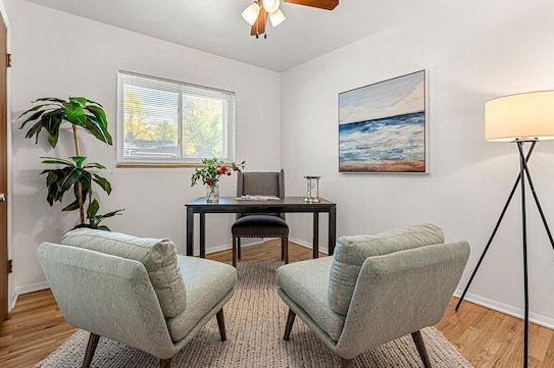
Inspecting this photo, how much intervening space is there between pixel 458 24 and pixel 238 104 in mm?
2515

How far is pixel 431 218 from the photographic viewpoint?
269 cm

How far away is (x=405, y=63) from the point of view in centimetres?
277

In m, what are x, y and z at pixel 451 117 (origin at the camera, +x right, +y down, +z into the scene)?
(1.51, -0.58, 2.49)

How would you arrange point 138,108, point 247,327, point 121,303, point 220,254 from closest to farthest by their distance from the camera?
point 121,303 → point 247,327 → point 138,108 → point 220,254

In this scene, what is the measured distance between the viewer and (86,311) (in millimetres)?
1240

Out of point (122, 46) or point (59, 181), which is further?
point (122, 46)

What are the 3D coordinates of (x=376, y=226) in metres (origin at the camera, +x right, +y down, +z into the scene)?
(1.07, 0.46, 3.10)

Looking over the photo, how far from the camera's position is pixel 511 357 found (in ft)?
5.65

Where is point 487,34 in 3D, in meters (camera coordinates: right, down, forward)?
(1.66, -1.19, 2.25)

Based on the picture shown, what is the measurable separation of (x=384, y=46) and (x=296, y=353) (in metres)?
2.90

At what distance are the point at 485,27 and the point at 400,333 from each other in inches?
94.5

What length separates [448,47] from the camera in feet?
8.11

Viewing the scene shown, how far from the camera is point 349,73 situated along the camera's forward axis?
10.8 feet

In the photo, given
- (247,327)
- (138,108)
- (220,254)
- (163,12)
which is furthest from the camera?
(220,254)

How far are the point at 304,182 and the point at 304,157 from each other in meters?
0.36

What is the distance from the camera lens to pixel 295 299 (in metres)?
1.58

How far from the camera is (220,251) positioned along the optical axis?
3.67 metres

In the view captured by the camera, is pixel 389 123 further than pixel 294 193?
No

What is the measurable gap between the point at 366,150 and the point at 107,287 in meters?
2.72

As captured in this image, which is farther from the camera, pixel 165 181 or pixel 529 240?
pixel 165 181

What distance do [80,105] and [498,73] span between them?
3.31 metres

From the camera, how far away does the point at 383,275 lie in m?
1.11
